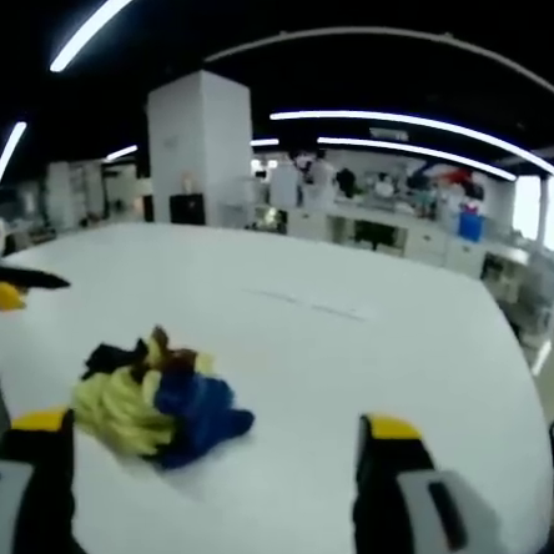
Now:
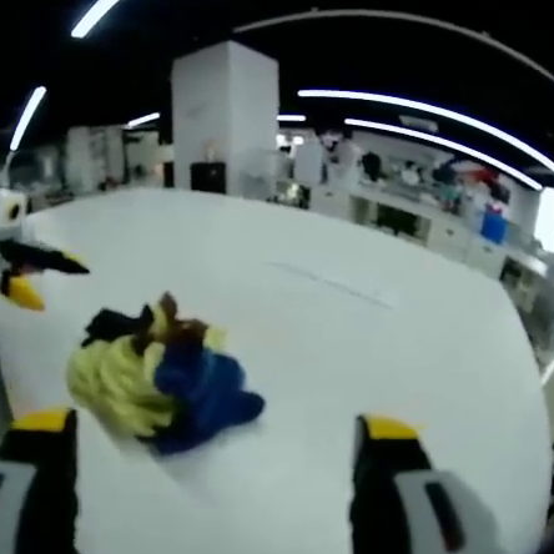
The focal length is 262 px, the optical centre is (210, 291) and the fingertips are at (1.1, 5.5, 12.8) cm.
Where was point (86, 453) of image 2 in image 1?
[90, 466]
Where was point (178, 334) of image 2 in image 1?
[170, 362]
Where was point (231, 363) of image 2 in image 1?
[220, 385]
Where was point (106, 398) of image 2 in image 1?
[111, 423]
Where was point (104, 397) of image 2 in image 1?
[108, 422]
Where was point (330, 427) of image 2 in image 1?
[317, 434]
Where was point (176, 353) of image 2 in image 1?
[170, 379]
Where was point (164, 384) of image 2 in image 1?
[163, 406]
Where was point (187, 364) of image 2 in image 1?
[181, 389]
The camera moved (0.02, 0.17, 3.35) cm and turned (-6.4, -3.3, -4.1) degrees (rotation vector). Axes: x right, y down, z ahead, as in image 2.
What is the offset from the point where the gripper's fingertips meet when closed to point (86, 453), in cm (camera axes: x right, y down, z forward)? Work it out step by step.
In image 1: (90, 466)
Lens distortion: too large to triangulate
Depth by eye: about 19.8 cm
Right of the camera: about -12.1 cm
Down from the camera: about 15.8 cm
Offset = (right, down, depth) - fingertips = (-12.1, 15.8, 19.8) - (1.1, 5.5, 12.8) = (-13.2, 10.3, 7.0) cm
Between the fingers? no
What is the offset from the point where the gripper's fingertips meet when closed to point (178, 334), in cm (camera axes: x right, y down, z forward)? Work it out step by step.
In image 1: (170, 362)
Lens distortion: small
Without the rotation = (170, 362) rotated by (6.4, 3.3, 4.1) degrees = (182, 329)
Disparity in y = 329 - 334 = -5 px, too small to triangulate
Depth by eye: about 25.1 cm
Right of the camera: about -3.2 cm
Down from the camera: about 4.2 cm
Offset = (right, down, depth) - fingertips = (-3.2, 4.2, 25.1) - (1.1, 5.5, 12.8) = (-4.3, -1.3, 12.3) cm
Between the fingers? no
